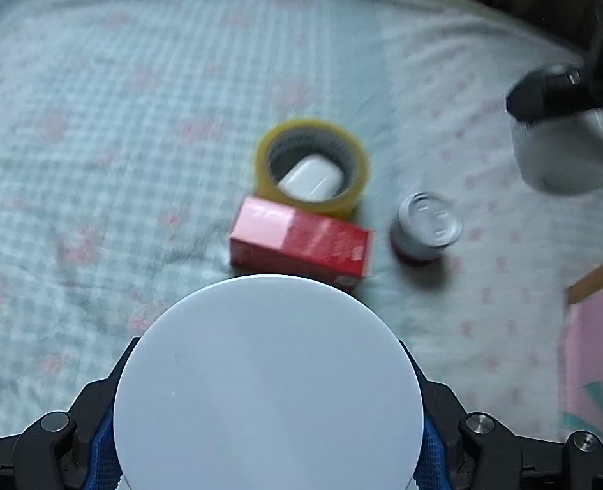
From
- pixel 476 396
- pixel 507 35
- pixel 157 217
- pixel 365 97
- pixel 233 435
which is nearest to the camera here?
pixel 233 435

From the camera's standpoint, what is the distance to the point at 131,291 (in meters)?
0.287

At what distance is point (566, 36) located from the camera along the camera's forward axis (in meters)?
0.624

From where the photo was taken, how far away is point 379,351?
0.272 ft

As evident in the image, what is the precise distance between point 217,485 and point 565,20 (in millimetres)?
949

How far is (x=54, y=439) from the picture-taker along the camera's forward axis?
63 millimetres

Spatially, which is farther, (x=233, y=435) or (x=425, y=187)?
(x=425, y=187)

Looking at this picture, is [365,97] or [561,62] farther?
[561,62]

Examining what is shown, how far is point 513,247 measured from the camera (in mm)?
347

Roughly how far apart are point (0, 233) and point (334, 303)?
35.2 centimetres

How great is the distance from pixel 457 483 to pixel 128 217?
1.036 ft

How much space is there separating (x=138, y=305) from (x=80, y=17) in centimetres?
45.4

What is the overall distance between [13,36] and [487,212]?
68.2 cm

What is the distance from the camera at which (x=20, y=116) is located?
0.349 m

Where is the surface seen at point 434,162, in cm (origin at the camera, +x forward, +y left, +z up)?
(38.0, -13.6, 8.4)

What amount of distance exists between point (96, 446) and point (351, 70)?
44.8cm

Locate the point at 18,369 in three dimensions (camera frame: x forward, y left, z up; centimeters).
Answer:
(24.2, 22.3, -10.0)

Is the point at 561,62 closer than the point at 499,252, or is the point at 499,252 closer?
the point at 499,252

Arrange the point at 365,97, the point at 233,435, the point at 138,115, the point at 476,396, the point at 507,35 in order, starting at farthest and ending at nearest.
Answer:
1. the point at 507,35
2. the point at 365,97
3. the point at 138,115
4. the point at 476,396
5. the point at 233,435

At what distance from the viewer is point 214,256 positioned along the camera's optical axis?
0.309 m

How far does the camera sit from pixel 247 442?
7.2cm

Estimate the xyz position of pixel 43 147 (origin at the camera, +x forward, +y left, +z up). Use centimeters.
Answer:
(33.5, 26.5, 10.3)

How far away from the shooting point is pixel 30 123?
13.62 inches
